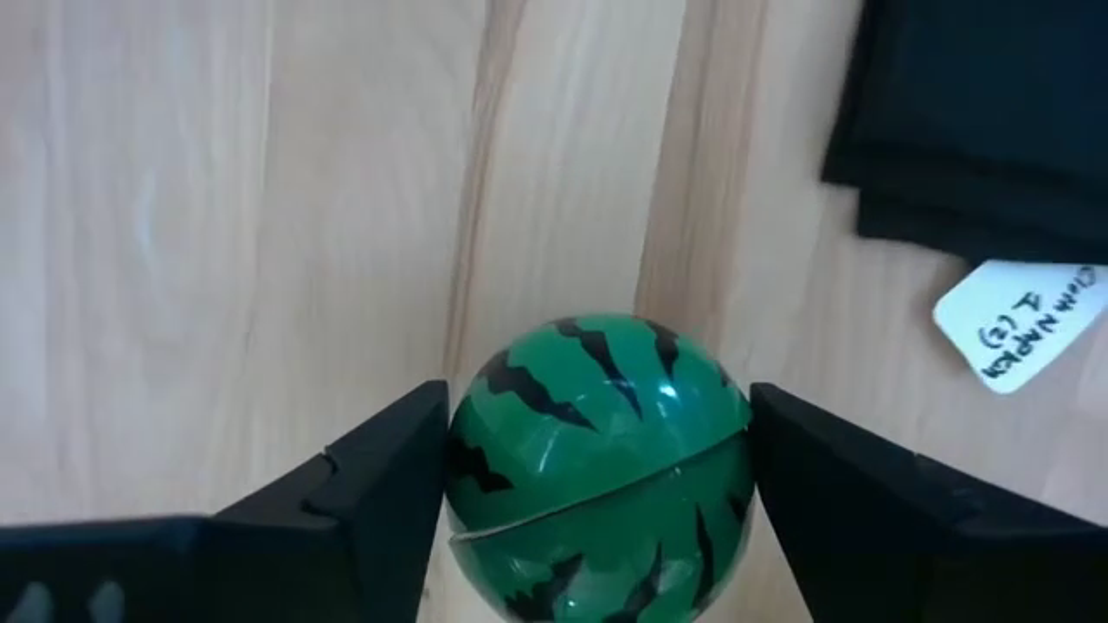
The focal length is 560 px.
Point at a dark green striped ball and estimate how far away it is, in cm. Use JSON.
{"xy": [596, 466], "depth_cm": 8.0}
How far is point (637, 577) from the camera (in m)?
0.081
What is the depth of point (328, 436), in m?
0.143
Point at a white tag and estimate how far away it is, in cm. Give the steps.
Pixel: (1022, 324)
Endpoints: (963, 356), (1074, 265)
Apparent size = sqrt((1074 - 963)^2 + (356 - 265)^2) = 144 px
True size: about 3.7 cm
Distance from the camera = focal length * true size / apparent size = 560 * 3.7 / 144 = 14.4 cm
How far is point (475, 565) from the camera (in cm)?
8.8
